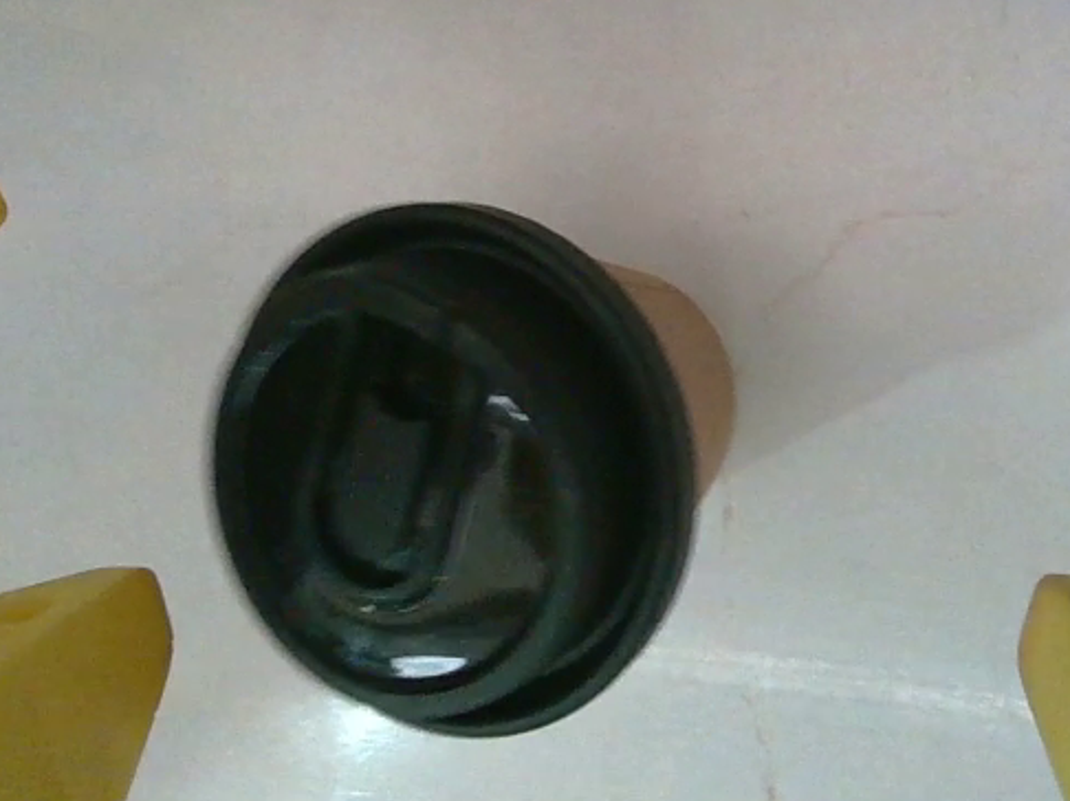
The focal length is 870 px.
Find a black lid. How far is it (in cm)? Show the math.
Position in the image: (459, 480)
Edge pixels: (345, 691), (569, 244)
Apparent size = √((569 - 345)² + (691 - 244)²) = 500 px
Actual size ≈ 8.0 cm
Distance from the camera = focal length · actual size / apparent size = 870 · 8.0 / 500 = 13.9 cm
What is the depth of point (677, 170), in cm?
21.7
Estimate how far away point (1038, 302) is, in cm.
18.6
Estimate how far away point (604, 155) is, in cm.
22.4
